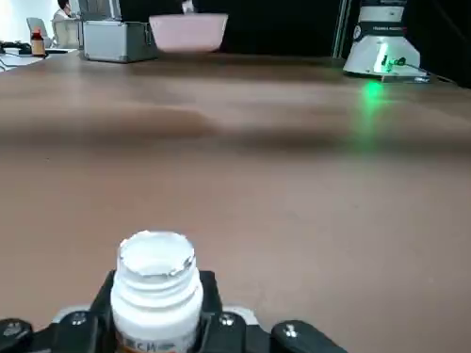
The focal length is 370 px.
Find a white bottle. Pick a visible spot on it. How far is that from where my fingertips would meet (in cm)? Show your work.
Where the fingertips would meet: pixel (163, 289), depth: about 15.6 cm
White bottle: pixel (156, 316), depth: about 11.7 cm
Forward = object depth - fingertip depth = 11.7 - 15.6 = -3.9 cm
Right of the fingertips: about 0.0 cm
Down from the fingertips: about -0.4 cm
Distance = sqrt(forward^2 + right^2 + down^2) = sqrt((-3.9)^2 + 0.0^2 + (-0.4)^2) = 3.9 cm
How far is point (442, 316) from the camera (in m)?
0.177
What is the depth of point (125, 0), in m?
1.574
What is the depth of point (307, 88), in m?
0.808
